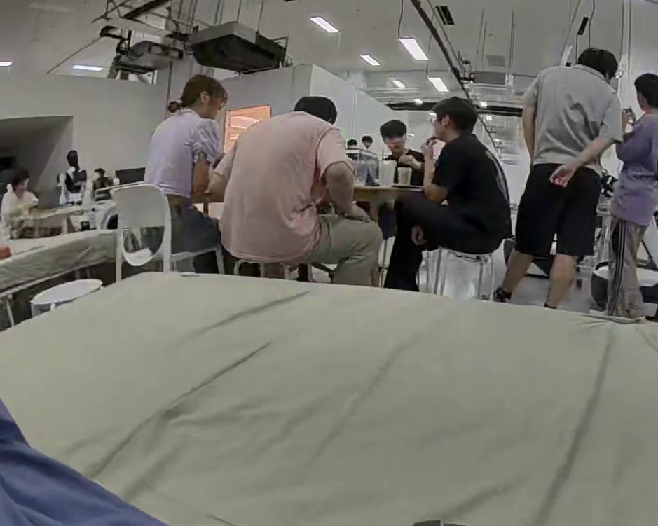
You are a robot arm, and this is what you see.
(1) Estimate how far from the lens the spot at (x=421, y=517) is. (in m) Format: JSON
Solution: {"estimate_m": 0.29}
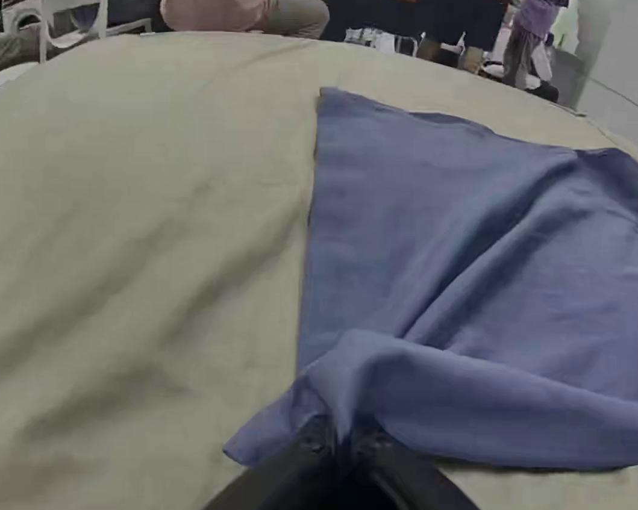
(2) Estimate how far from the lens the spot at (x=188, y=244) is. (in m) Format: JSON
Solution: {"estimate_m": 0.19}
